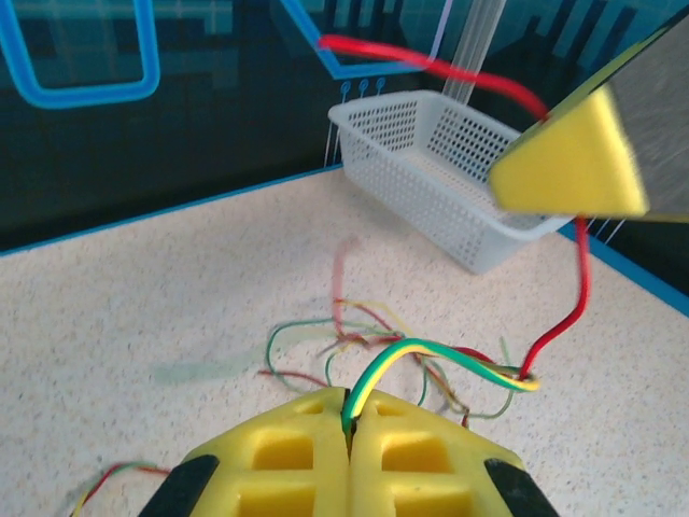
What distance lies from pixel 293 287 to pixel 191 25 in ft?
1.003

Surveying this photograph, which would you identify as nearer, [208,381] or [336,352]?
[208,381]

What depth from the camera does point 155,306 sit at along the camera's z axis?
1.407ft

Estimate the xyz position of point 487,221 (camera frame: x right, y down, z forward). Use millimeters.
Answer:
(158, -40, 463)

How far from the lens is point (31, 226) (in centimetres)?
46.6

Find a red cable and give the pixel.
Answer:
[582, 293]

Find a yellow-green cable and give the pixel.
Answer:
[431,349]

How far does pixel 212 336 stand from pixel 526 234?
34.9cm

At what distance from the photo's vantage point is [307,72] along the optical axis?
0.578 meters

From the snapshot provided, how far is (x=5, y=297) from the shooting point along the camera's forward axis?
0.405 m

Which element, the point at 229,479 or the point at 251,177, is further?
the point at 251,177

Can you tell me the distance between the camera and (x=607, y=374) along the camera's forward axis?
46.6 centimetres

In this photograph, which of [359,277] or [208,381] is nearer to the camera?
[208,381]

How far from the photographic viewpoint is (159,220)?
0.527m

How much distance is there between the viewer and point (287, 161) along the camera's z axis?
0.654m

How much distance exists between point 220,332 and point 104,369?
105 mm

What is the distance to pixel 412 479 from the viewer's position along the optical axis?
60mm

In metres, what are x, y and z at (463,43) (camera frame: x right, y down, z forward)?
(0.209, -0.376, 0.729)

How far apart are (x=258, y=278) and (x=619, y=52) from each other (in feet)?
1.933
